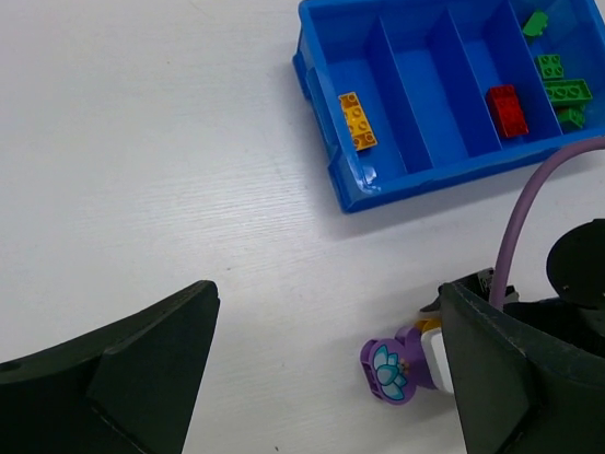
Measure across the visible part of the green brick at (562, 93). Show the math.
Actual span ≈ 5.3 cm
Endpoints: (547, 94), (590, 92)
Span in the image = √((590 − 547)² + (94 − 92)²) = 43 px
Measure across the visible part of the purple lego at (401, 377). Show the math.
Actual span ≈ 6.1 cm
Endpoints: (387, 339), (409, 399)
Span in the image = √((409 − 387)² + (399 − 339)²) = 64 px
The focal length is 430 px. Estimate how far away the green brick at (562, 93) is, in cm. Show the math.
Distance from the camera = focal length × actual span / span in the image = 430 × 5.3 / 43 = 53.0 cm
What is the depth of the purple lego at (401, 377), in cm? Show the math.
Distance from the camera = focal length × actual span / span in the image = 430 × 6.1 / 64 = 41.0 cm
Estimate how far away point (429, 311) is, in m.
0.458
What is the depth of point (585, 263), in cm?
25.5
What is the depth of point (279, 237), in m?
0.439
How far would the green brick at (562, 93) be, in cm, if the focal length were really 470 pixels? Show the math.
Distance from the camera = focal length × actual span / span in the image = 470 × 5.3 / 43 = 57.9 cm
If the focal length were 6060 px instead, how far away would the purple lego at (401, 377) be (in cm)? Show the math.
Distance from the camera = focal length × actual span / span in the image = 6060 × 6.1 / 64 = 577.6 cm
